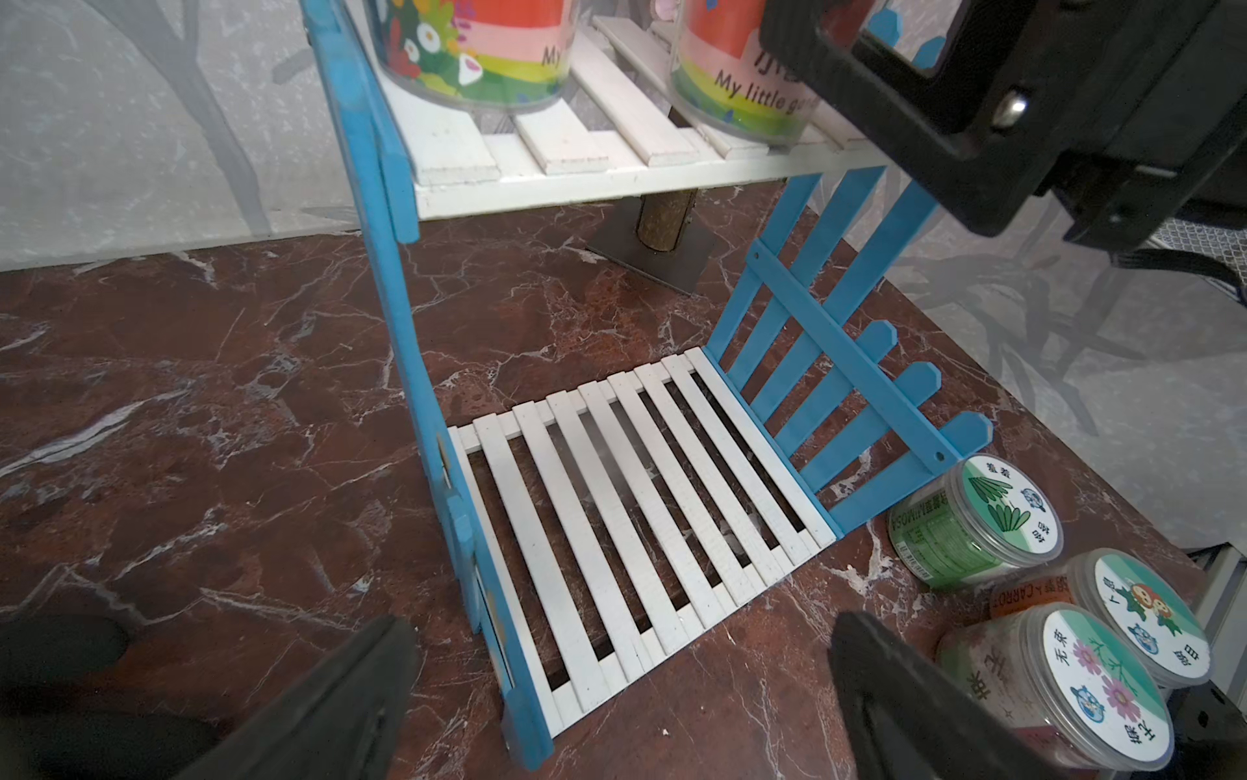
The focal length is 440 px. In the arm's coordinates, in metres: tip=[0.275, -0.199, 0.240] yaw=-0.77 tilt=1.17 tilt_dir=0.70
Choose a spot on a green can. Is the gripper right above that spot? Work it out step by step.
Green can: at (976, 526)
Where the gripper would land: (541, 722)
Error right in the picture: about 0.309 m
Error up in the picture: about 0.111 m
Picture right, in the arm's axes = (cos(yaw), sin(yaw)) = (cos(-0.77), sin(-0.77)) = (0.718, -0.696)
Picture up, in the arm's axes = (-sin(yaw), cos(yaw)) = (0.696, 0.718)
Move = error right * picture right + error up * picture up = 0.309 * (0.718, -0.696) + 0.111 * (0.696, 0.718) = (0.299, -0.135) m
Goal = tip + move = (0.275, -0.199) + (0.299, -0.135) = (0.574, -0.334) m
Length of the move = sqrt(0.299^2 + (-0.135)^2) = 0.328 m
Lined up (within 0.02 m)? 0.328 >= 0.02, so no
